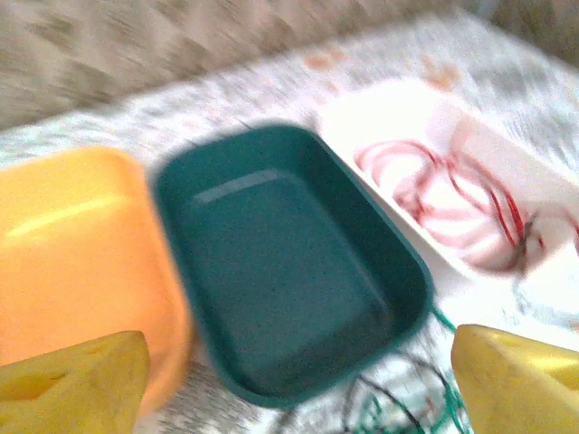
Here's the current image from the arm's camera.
Find the distance between the surface at column 392, row 358 and the camera.
Somewhere near 27.8 cm.
Report the depth difference of the surface at column 460, row 220 with respect to the surface at column 449, row 377.
About 8.9 cm.
Is the surface at column 469, row 205 nearer the camera than the surface at column 209, row 307, or is it the reverse?
The surface at column 209, row 307 is closer.
Guess how far the surface at column 507, row 311 is from the lens.
It's 30.2 cm away.
